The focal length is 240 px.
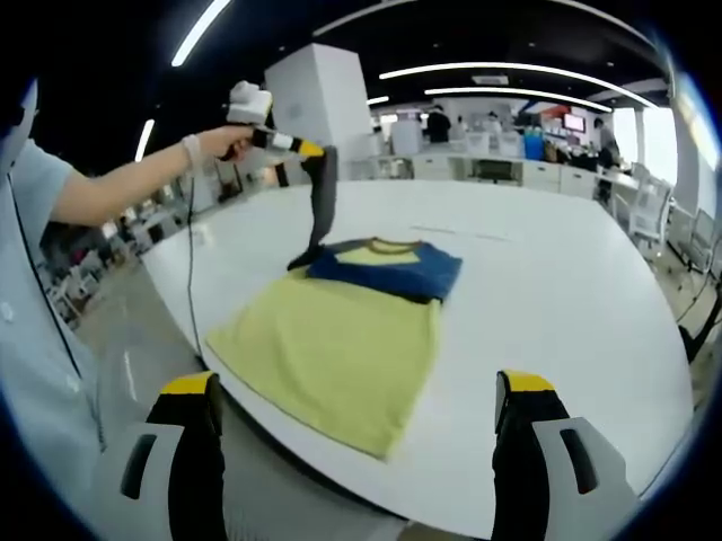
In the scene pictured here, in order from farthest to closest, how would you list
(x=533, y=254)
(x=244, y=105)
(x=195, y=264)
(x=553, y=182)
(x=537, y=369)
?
(x=553, y=182) > (x=195, y=264) > (x=533, y=254) > (x=244, y=105) > (x=537, y=369)

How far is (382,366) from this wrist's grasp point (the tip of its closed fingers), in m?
0.170

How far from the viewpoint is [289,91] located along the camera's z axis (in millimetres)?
2513

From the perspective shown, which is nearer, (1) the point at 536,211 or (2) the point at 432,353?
(2) the point at 432,353

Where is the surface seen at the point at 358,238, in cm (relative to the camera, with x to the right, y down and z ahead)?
(0.4, -9.0, 64.1)

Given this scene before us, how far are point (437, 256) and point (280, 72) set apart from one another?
3.593 meters

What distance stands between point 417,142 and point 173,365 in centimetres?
274.6

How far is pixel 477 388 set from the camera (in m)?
0.226

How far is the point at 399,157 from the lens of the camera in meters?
2.402

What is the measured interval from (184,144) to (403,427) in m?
0.477

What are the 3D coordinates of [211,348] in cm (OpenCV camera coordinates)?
(-25.9, 13.8, 35.5)

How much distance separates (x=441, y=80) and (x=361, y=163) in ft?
16.034

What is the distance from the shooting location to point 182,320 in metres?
0.442

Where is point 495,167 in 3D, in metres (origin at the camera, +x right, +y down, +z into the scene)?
(1.917, -1.444, 2.679)

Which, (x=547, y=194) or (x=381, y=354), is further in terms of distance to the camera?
(x=547, y=194)

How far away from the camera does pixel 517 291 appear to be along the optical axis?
1.132 feet

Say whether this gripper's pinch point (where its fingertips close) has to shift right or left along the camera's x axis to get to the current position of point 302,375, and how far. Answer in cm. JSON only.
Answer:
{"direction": "left", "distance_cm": 8.2}

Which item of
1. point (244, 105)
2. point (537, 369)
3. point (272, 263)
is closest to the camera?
point (537, 369)

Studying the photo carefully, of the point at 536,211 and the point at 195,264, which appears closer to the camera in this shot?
the point at 536,211

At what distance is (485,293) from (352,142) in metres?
3.135

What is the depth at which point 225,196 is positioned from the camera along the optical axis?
18.482 ft

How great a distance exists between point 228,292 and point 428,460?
1.728 ft

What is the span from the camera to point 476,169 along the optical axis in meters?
2.880

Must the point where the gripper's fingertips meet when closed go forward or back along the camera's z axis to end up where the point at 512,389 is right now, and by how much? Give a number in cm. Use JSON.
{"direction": "back", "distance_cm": 5.1}

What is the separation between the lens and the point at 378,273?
0.440m

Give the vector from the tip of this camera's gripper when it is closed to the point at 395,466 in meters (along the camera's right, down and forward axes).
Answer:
(0.026, 0.131, 0.044)

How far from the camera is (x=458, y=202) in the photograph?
778 millimetres
